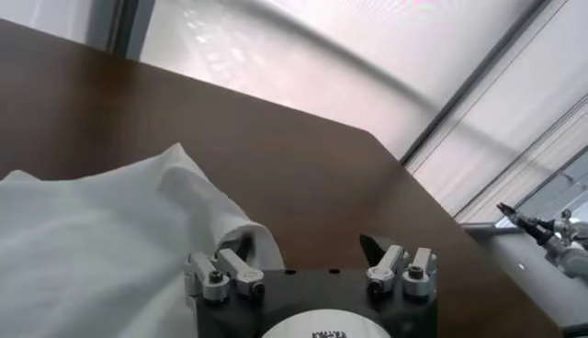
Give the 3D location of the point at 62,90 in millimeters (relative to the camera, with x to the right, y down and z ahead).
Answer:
(-268, -92, 344)

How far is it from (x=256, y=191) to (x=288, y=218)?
0.054 metres

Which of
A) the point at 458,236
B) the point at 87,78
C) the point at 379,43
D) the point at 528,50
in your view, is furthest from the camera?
the point at 528,50

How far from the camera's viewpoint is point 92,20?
573 mm

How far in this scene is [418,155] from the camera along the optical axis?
1.347 meters

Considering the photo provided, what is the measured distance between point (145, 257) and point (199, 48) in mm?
567

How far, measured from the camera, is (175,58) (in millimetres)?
683

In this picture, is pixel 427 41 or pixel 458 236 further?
pixel 427 41

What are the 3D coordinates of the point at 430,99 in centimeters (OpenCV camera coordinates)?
(52.8, -27.6, 117.8)

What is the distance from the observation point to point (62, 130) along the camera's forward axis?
0.303 m

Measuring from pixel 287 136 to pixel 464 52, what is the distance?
0.906 m

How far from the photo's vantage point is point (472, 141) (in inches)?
58.20

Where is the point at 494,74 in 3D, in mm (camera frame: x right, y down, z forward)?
(815, -389, 1224)

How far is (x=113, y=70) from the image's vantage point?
1.397ft

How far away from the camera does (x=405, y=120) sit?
1195mm

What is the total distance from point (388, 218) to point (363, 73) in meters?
0.574

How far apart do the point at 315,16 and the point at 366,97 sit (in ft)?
1.152

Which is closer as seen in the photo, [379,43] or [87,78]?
[87,78]

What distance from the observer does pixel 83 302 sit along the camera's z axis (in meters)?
0.231

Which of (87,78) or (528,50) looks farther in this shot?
(528,50)

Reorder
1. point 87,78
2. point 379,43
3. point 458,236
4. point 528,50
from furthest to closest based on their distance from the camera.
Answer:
1. point 528,50
2. point 379,43
3. point 458,236
4. point 87,78

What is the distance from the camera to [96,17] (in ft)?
1.884

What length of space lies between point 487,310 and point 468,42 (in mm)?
958
